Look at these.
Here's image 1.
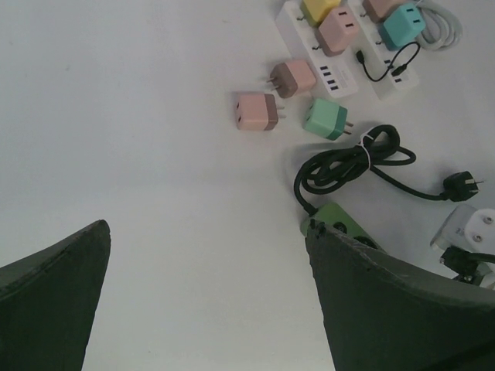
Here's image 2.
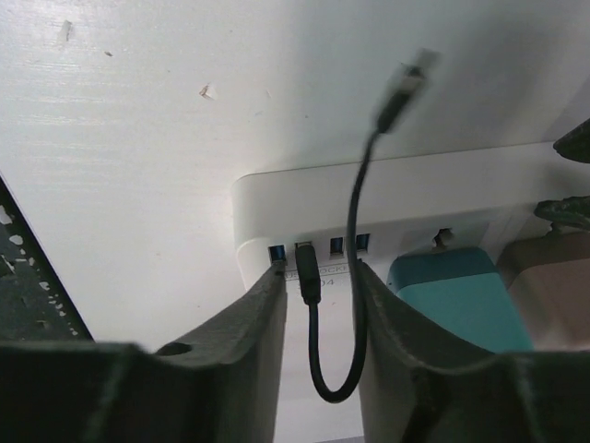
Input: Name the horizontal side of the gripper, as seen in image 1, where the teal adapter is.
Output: Right.
